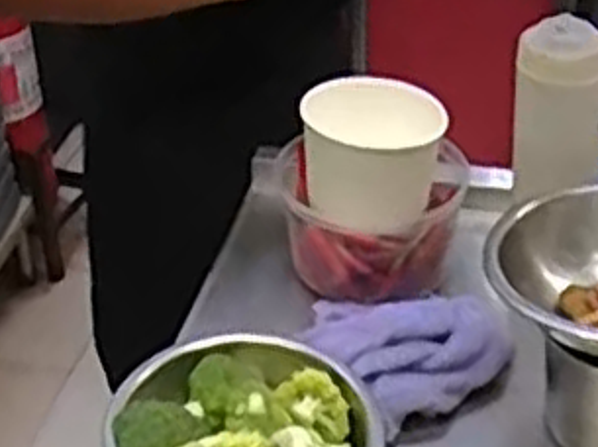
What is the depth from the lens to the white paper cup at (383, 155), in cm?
85.5
